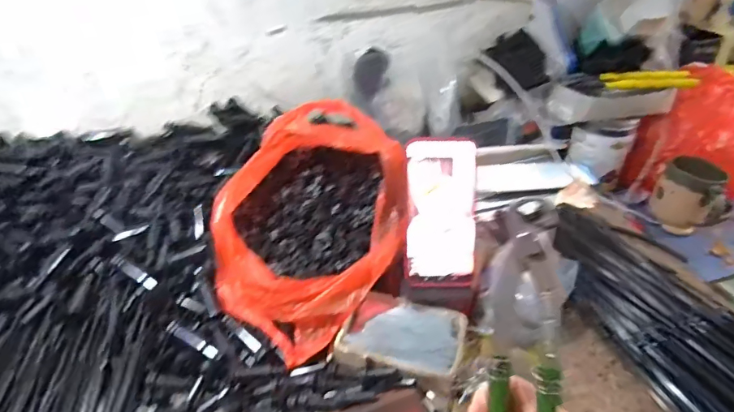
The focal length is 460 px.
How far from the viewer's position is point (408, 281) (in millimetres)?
512

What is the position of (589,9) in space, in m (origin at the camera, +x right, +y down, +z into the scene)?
(0.420, -0.371, 0.865)

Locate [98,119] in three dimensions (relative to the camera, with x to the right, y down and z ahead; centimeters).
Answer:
(-43.1, -13.9, 73.8)

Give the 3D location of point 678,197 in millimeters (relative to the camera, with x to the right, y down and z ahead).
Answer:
(494, -14, 729)

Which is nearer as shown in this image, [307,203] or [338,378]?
[338,378]

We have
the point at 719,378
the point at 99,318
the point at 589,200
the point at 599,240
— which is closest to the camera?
the point at 719,378

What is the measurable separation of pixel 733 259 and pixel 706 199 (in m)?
0.104

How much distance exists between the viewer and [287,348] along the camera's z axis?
19.39 inches

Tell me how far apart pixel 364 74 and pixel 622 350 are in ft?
1.602

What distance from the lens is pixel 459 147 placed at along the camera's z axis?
510 millimetres

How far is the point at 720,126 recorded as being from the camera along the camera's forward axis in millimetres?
741

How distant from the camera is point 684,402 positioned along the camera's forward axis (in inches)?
17.54

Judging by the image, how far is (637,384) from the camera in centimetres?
47.3

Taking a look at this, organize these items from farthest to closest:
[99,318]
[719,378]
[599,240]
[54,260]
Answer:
[599,240] > [54,260] > [99,318] > [719,378]

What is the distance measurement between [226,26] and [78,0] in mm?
197

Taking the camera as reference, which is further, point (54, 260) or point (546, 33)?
point (546, 33)

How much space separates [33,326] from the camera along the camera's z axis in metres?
0.517

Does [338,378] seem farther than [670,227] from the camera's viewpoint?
No

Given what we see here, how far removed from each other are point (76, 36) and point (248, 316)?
1.596 ft

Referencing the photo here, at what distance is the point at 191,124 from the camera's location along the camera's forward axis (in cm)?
76.3

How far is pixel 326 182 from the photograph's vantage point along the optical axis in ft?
2.013

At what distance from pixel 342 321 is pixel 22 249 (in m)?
0.430

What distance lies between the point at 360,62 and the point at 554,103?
1.072 ft
